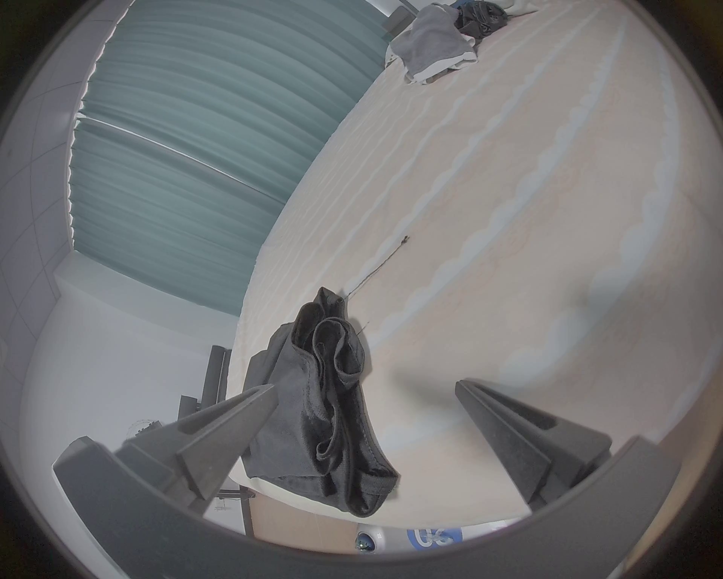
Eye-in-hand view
Measured in 3D, the distance from the spot at (193,296) to the spot at (281,156) is 190 cm.
Along the camera's viewing axis, the spot at (281,156) is 126 cm out.
The distance between the lens and the spot at (462,175) is 14 cm.
The camera's distance to the spot at (281,193) comes out to 148 cm.
